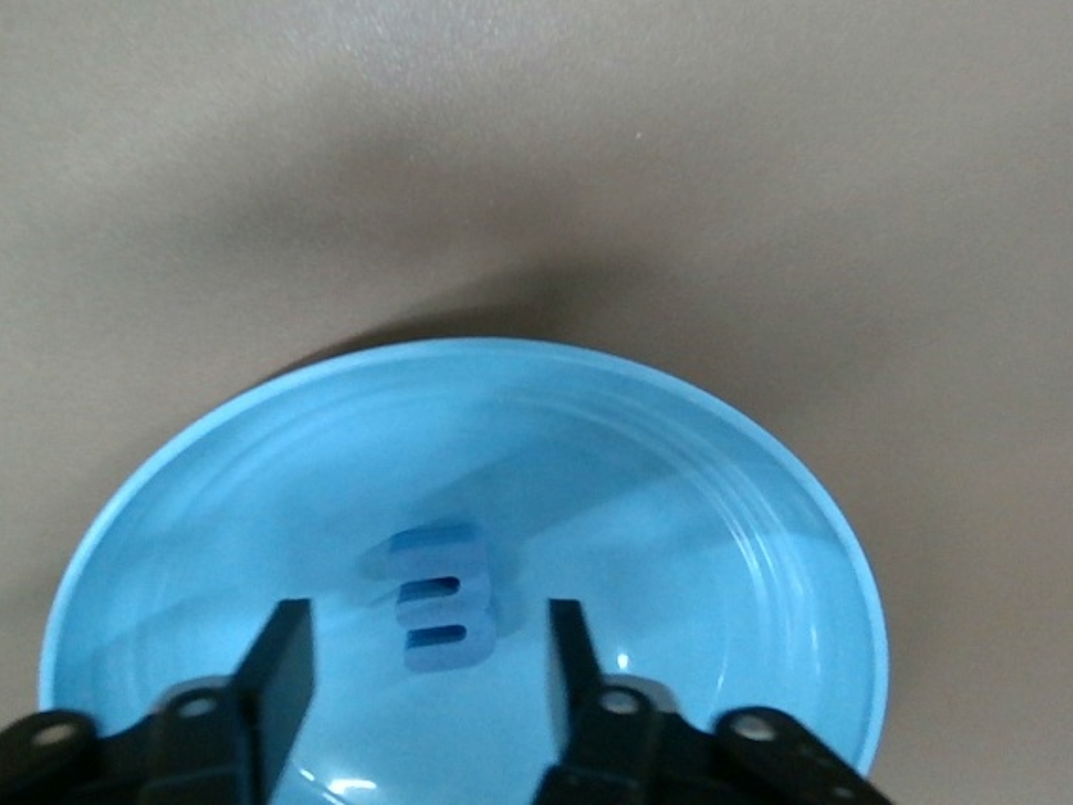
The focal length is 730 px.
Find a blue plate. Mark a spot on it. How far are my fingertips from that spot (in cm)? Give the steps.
Where the fingertips would meet: pixel (428, 636), depth ≈ 16.4 cm
Blue plate: pixel (616, 492), depth ≈ 17.5 cm
Forward = object depth - fingertip depth = 17.5 - 16.4 = 1.1 cm
Right of the fingertips ≈ 4.4 cm
Down from the fingertips ≈ -3.1 cm
Total distance = sqrt(forward^2 + right^2 + down^2) = sqrt(1.1^2 + 4.4^2 + (-3.1)^2) = 5.5 cm
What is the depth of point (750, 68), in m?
0.155
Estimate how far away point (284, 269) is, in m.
0.162
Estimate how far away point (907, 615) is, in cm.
20.0
